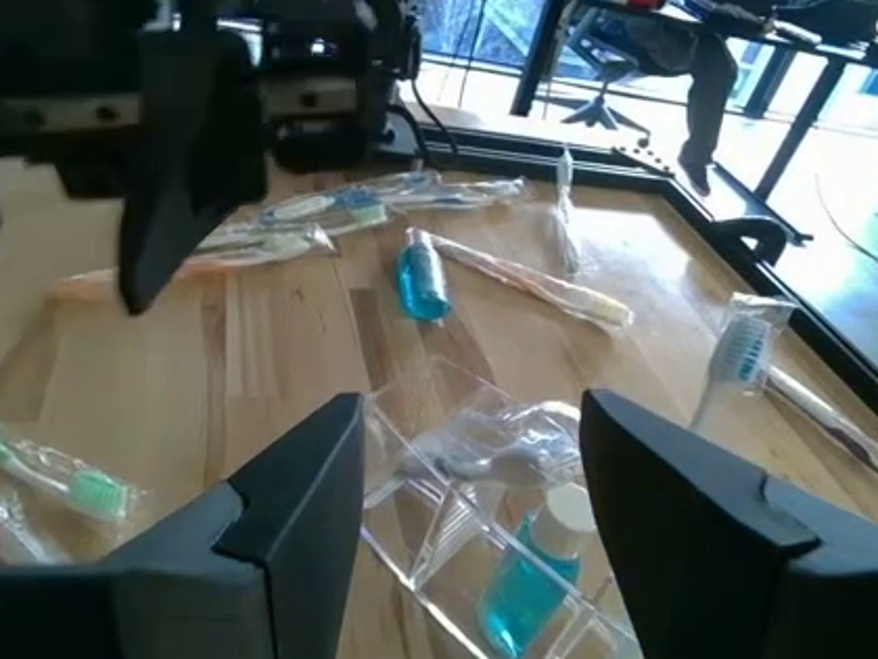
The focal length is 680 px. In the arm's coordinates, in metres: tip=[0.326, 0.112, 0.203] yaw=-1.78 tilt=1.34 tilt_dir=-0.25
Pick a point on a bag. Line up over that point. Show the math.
Bag: pixel (475, 438)
Spot straight below the gripper: below the picture
Gap right in the picture ≈ 0.061 m
Gap up in the picture ≈ 0.211 m
Picture right, in the arm's axes = (cos(yaw), sin(yaw)) = (cos(-1.78), sin(-1.78)) = (-0.208, -0.978)
Picture up, in the arm's axes = (-sin(yaw), cos(yaw)) = (0.978, -0.208)
Move = gap right * picture right + gap up * picture up = 0.061 * (-0.208, -0.978) + 0.211 * (0.978, -0.208) = (0.194, -0.104) m
New position = tip + move = (0.326, 0.112) + (0.194, -0.104) = (0.520, 0.008) m
Length of the move = sqrt(0.194^2 + (-0.104)^2) = 0.220 m
Already lined up (within 0.02 m)? 0.220 >= 0.02, so no
